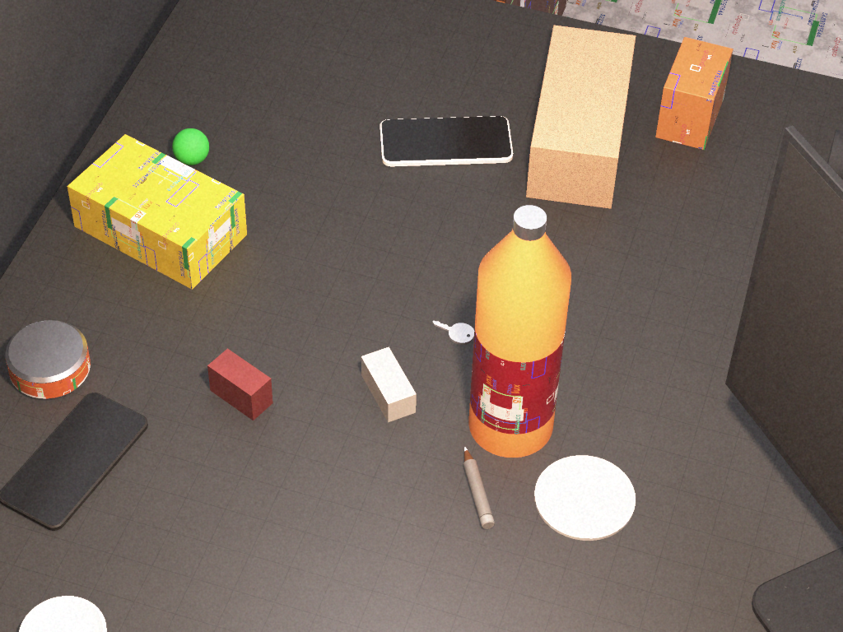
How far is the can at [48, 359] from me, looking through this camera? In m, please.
Looks like 1.91 m.
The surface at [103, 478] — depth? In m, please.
Roughly 1.85 m.
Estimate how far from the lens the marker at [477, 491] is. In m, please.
1.84 m, roughly.
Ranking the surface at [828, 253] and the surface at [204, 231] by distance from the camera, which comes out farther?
The surface at [204, 231] is further away.
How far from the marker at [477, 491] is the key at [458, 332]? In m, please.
~0.22 m
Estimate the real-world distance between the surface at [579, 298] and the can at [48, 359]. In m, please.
My estimate is 0.58 m.
